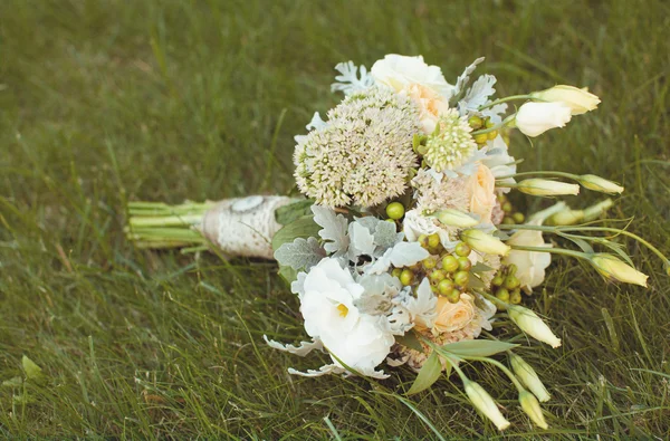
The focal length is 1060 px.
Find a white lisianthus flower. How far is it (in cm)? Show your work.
Position in the image: (343, 318)
Opposite edges: (310, 269), (373, 371)
Span in pixels = √((373 − 310)² + (371 − 269)²) = 120 px
Physical span ≈ 8.3 cm
Distance = focal length × physical span / span in pixels = 1060 × 8.3 / 120 = 73.3 cm
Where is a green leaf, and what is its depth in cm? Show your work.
Position in the image: (477, 347)
Opposite edges: (440, 348), (517, 345)
Span in pixels = √((517 − 440)² + (348 − 345)²) = 77 px
Physical span ≈ 5.2 cm
Distance = focal length × physical span / span in pixels = 1060 × 5.2 / 77 = 71.6 cm
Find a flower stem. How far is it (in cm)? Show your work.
Position in the image: (552, 250)
Opposite edges: (510, 246), (587, 255)
Span in pixels = √((587 − 510)² + (255 − 246)²) = 78 px
Physical span ≈ 5.2 cm
Distance = focal length × physical span / span in pixels = 1060 × 5.2 / 78 = 70.7 cm
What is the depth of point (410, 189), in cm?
76.2
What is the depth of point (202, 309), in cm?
89.8
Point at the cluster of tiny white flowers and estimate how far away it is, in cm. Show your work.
Position in the image: (360, 151)
Opposite edges: (306, 194), (413, 104)
Span in pixels = √((413 − 306)² + (194 − 104)²) = 140 px
Physical span ≈ 9.9 cm
Distance = focal length × physical span / span in pixels = 1060 × 9.9 / 140 = 75.0 cm
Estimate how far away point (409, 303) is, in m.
0.718
